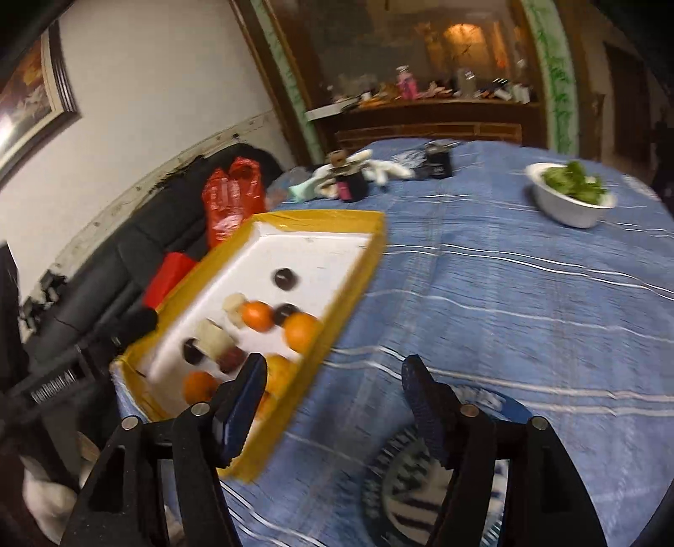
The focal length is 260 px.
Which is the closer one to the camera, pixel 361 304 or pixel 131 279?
pixel 361 304

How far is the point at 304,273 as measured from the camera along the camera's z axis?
31.4 centimetres

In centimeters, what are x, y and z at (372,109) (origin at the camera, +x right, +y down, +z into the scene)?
(18.8, -87.1, 101.4)

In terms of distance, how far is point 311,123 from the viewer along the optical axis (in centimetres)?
124.8

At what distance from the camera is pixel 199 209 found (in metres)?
1.079

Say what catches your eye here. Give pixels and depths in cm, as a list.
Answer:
- tablecloth (506, 315): 19.2 cm

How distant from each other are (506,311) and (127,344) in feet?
0.932

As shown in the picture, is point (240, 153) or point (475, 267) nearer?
point (475, 267)

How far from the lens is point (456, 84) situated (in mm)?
822

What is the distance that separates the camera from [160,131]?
964 millimetres

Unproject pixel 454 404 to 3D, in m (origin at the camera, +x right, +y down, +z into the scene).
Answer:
(0.041, 0.038, 0.074)

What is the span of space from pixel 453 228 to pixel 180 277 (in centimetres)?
79.8

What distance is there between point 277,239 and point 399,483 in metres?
0.355

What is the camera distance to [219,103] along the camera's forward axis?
1189mm

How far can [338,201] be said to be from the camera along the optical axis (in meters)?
0.439

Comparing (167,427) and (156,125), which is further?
(156,125)

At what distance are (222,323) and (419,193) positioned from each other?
34.6cm

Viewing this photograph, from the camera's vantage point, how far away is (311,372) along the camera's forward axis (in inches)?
7.85
